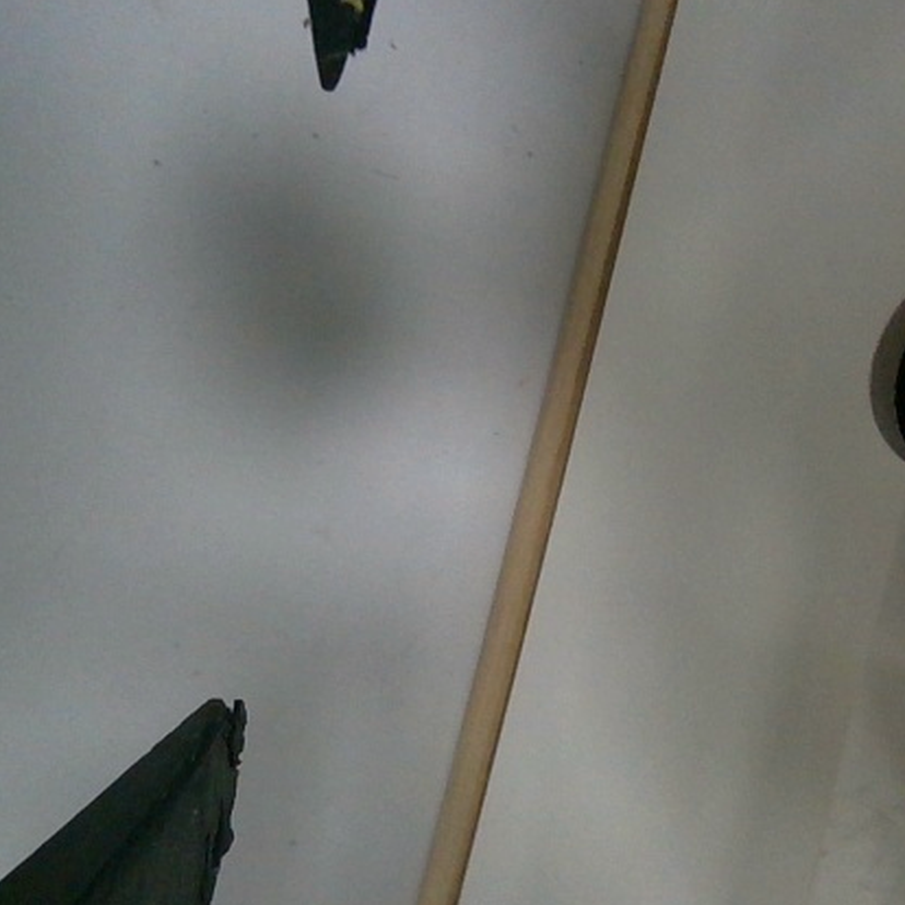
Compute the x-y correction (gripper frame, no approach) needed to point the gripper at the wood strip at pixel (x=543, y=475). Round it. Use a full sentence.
It's 0.01 m right and 0.04 m down in the gripper's frame.

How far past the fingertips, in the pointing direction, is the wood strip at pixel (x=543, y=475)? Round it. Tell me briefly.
0.13 m or so.

